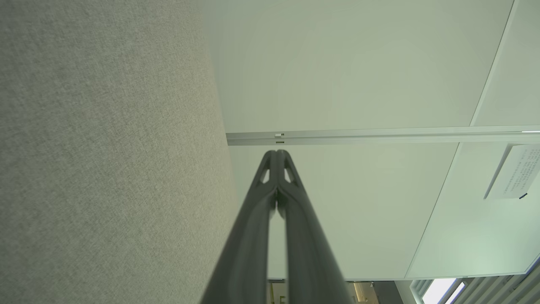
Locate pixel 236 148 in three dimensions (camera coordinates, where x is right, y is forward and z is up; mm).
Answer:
(-151, 892, -18)

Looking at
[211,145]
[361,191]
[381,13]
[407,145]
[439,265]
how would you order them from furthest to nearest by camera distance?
1. [439,265]
2. [361,191]
3. [407,145]
4. [381,13]
5. [211,145]

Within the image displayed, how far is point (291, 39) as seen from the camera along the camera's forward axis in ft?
2.213

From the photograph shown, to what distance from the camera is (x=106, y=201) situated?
165 millimetres

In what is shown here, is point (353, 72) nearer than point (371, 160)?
Yes

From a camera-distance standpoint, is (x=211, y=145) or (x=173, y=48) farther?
(x=211, y=145)

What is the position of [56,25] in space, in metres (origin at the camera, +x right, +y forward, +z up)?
(-0.143, 0.127, 0.079)

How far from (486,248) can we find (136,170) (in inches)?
65.18

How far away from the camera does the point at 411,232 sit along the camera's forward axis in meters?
1.075

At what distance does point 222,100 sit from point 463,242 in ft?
4.900

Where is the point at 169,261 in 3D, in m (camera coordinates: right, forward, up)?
(-0.124, 0.245, -0.143)

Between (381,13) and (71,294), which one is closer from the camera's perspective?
(71,294)

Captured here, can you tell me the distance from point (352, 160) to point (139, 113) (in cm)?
84.4

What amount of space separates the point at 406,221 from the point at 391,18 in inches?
36.92

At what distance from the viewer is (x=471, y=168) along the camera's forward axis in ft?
2.887

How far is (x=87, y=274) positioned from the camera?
149 millimetres

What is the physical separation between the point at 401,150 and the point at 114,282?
0.971m

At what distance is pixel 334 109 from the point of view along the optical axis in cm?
77.8

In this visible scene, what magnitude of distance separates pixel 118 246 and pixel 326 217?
100.4 centimetres

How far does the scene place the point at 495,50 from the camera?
655 millimetres

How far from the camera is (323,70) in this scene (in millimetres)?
716

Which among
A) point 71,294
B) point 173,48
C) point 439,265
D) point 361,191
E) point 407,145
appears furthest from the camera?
point 439,265

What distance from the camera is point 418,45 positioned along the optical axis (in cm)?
66.4
